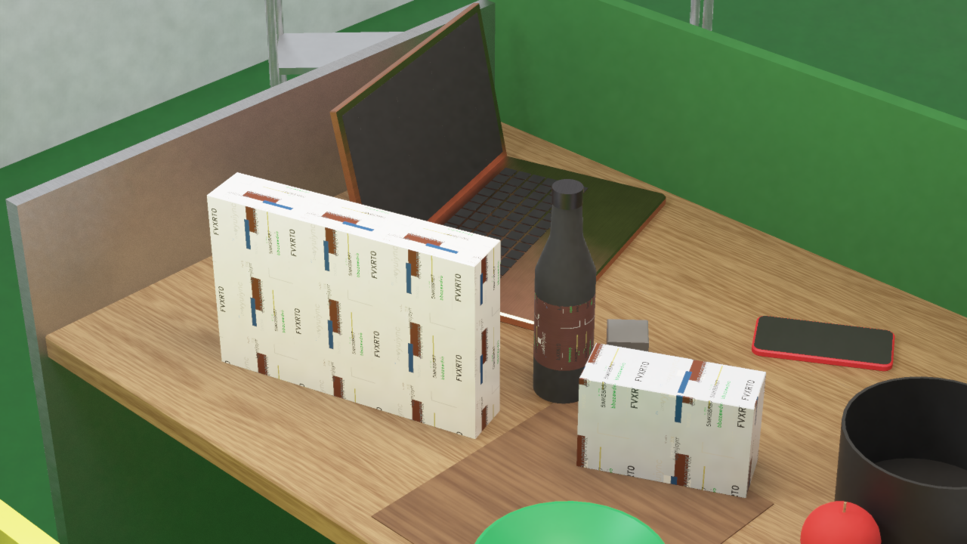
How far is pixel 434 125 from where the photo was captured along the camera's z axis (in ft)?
6.966

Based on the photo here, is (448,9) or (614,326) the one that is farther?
(448,9)

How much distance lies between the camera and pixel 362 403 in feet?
6.064

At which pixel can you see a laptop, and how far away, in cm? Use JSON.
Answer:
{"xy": [463, 165], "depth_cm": 218.8}

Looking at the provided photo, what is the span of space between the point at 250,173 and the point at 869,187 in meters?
0.690

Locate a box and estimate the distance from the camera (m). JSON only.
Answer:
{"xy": [670, 419], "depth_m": 1.700}

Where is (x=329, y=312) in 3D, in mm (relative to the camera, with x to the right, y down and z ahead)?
(-151, 40, 1810)

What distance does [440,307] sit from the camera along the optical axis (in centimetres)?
174.0

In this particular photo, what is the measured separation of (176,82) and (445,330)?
291.3cm

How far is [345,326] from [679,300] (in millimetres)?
407

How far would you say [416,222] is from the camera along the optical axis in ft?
5.790

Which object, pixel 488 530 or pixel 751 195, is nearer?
pixel 488 530

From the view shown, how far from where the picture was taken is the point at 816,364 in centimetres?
191.0

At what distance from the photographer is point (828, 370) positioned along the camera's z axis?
6.236 feet

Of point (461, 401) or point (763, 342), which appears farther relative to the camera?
point (763, 342)

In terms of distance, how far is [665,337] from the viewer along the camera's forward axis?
76.93 inches

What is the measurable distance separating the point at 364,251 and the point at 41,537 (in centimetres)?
50.8

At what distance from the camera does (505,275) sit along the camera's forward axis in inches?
80.25

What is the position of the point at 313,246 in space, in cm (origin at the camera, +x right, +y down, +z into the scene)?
(-16.4, -2.4, 177.9)
